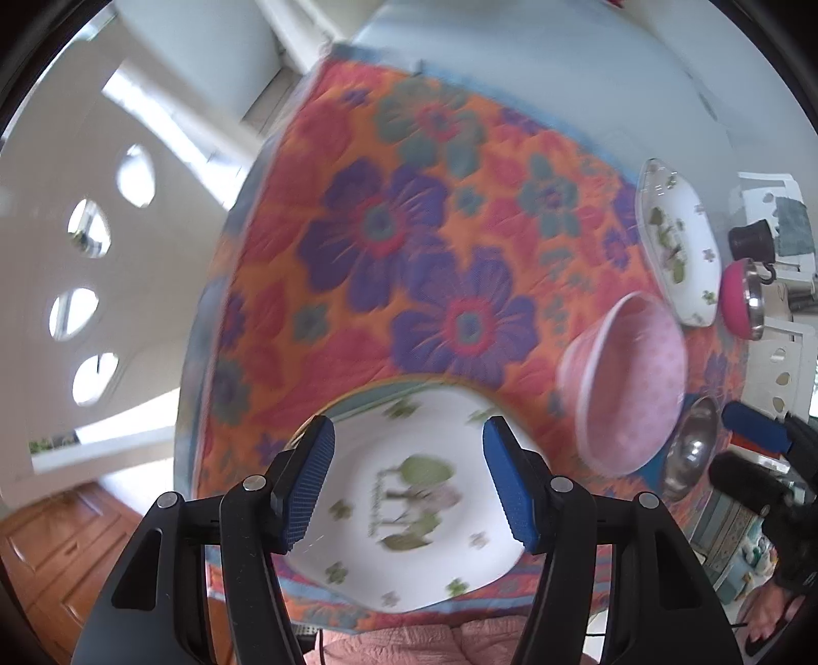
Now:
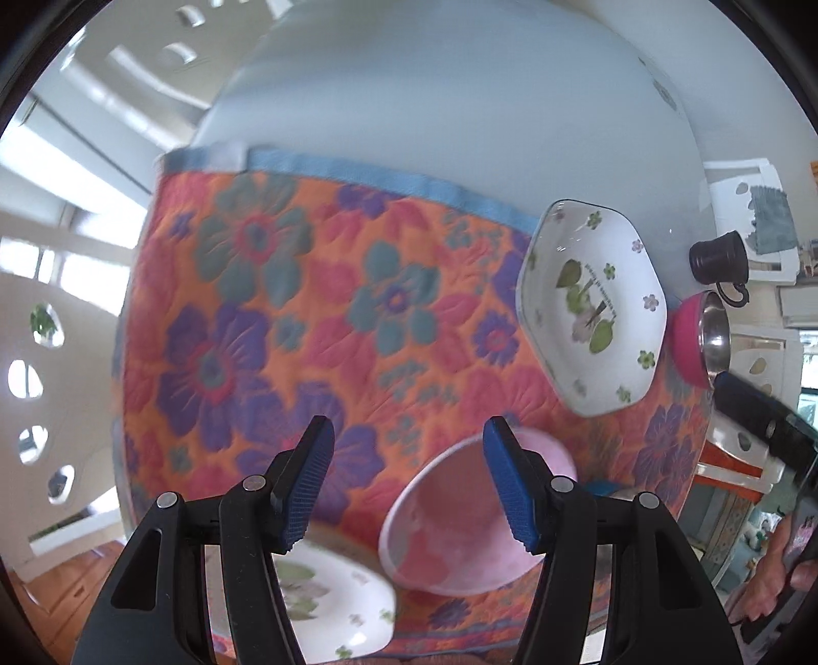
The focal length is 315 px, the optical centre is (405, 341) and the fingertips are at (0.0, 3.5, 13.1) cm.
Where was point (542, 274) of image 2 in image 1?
[644, 210]
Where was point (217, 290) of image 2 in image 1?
[398, 152]
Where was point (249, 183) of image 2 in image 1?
[423, 84]
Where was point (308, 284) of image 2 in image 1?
[485, 167]
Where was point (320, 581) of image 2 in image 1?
[456, 483]
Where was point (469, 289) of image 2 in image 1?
[598, 205]
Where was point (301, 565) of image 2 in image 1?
[440, 461]
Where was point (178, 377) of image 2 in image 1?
[336, 226]
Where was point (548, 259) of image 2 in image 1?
[646, 200]
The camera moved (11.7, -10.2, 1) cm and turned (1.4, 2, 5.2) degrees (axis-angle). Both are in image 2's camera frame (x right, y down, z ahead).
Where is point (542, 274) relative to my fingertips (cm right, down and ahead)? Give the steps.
In image 1: (644, 210)
Lens distortion: too large to triangulate
Depth ≈ 25.3 cm
Right of the camera ≈ 12.0 cm
Down from the camera ≈ -5.8 cm
From the fingertips = (right, down, depth) - fingertips = (12.0, -5.8, 25.3) - (0.0, 3.5, 13.1) = (12.0, -9.3, 12.2) cm
Would the fingertips close on that exact spot? no
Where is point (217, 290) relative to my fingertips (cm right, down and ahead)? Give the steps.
In image 1: (398, 152)
Lens distortion: too large to triangulate
Depth ≈ 20.8 cm
Right of the camera ≈ -14.4 cm
Down from the camera ≈ -3.9 cm
From the fingertips = (right, down, depth) - fingertips = (-14.4, -3.9, 20.8) - (0.0, 3.5, 13.1) = (-14.4, -7.4, 7.7) cm
Would the fingertips close on that exact spot? no
